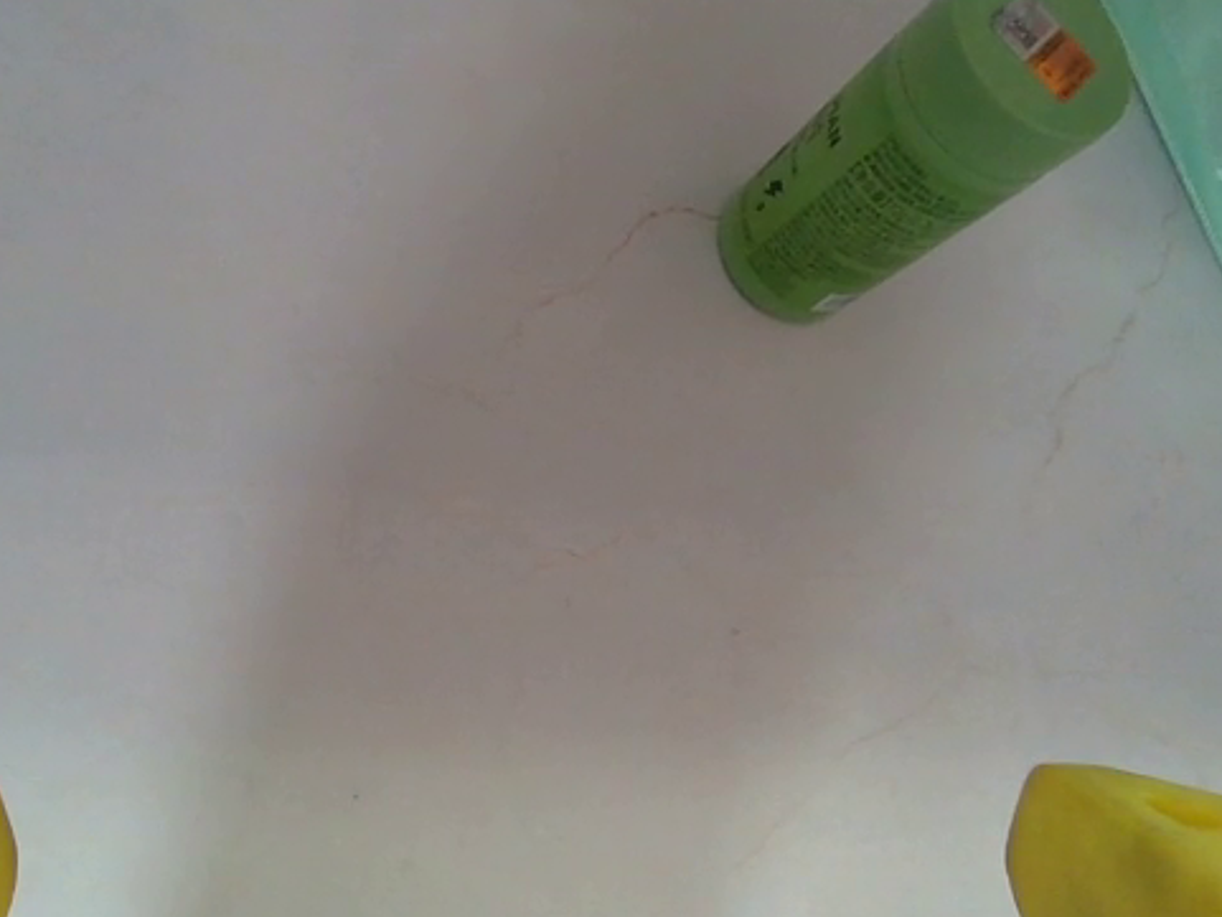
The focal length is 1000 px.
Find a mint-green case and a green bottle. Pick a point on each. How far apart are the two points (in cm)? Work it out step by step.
Mint-green case: pixel (1202, 21), depth ≈ 35.5 cm
Green bottle: pixel (926, 133), depth ≈ 22.9 cm
Offset in the image plane ≈ 17.5 cm
Depth offset = 35.5 - 22.9 = 12.6 cm
Total distance = √(offset in the image plane² + depth offset²) = √(17.5² + 12.6²) = 21.6 cm
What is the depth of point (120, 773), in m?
0.224
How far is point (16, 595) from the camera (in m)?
0.228
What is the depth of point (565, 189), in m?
0.301
